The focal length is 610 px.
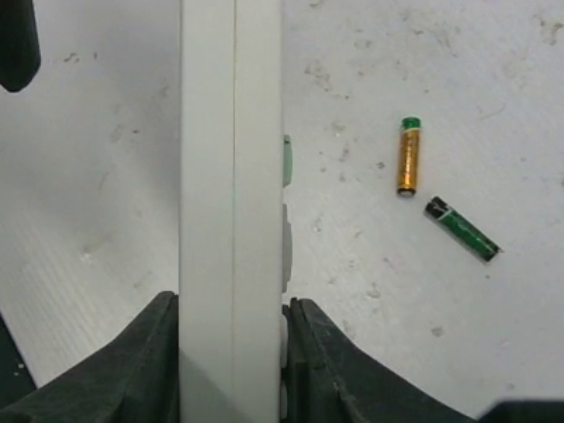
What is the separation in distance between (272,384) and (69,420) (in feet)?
0.152

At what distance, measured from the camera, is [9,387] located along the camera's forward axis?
318 mm

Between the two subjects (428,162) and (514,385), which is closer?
(514,385)

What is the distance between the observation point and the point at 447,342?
1.027 ft

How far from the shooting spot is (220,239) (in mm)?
110

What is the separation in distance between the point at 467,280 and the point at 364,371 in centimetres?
24.1

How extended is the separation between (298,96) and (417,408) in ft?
0.961

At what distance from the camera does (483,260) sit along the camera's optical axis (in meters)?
0.324

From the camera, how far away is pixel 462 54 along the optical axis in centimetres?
36.0

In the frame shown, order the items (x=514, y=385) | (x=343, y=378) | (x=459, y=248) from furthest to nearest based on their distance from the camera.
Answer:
(x=459, y=248)
(x=514, y=385)
(x=343, y=378)

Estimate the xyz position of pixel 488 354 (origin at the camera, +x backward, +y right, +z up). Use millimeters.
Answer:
(-310, 104, -72)

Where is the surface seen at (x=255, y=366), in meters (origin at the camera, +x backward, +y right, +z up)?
(-0.110, -0.005, -0.028)

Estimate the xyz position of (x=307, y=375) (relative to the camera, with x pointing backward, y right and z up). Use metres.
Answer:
(-0.096, 0.004, -0.026)

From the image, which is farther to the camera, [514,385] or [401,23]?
[401,23]

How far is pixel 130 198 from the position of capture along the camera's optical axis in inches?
13.60

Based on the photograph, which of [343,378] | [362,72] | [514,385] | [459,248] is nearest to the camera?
[343,378]

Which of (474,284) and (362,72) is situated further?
(362,72)

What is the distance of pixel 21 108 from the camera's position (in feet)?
1.204

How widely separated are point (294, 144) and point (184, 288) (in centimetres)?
24.7

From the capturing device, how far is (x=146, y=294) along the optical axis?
0.329 m

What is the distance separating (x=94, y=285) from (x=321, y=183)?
0.138 m

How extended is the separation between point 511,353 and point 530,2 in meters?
0.204

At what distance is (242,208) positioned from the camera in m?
0.110
